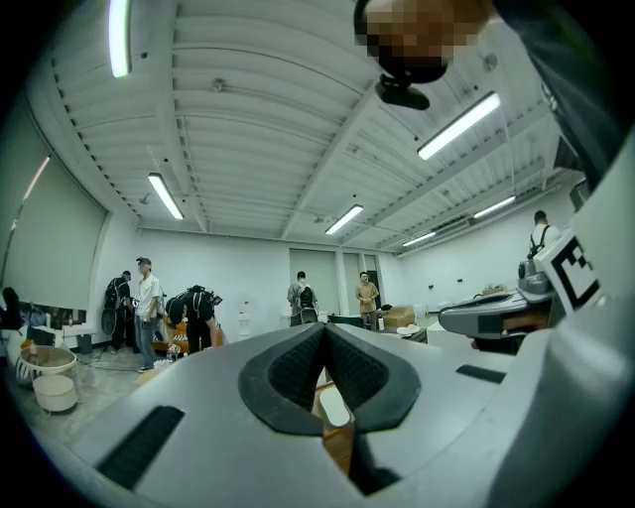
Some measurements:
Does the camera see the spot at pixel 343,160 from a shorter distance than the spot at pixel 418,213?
yes
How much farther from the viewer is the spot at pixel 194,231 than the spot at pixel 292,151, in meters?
1.18
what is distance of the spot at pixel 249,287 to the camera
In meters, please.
3.21
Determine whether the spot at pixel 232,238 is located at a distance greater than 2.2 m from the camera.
yes
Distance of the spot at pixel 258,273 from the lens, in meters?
3.40
